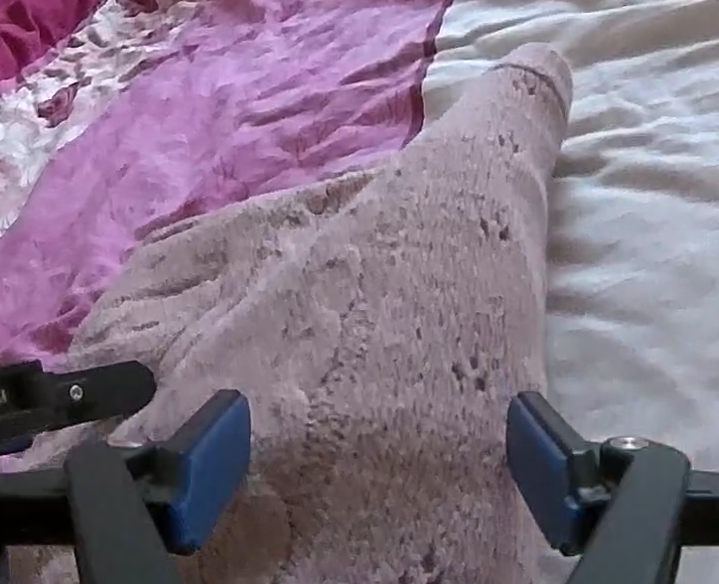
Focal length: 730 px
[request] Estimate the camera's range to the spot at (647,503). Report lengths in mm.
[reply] 80 mm
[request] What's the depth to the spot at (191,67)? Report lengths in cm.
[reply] 71.2 cm
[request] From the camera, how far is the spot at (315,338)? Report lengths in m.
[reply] 0.181 m
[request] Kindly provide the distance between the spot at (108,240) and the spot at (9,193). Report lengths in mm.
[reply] 317 mm
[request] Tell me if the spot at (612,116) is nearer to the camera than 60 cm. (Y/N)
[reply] Y
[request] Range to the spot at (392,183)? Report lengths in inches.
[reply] 7.8 in
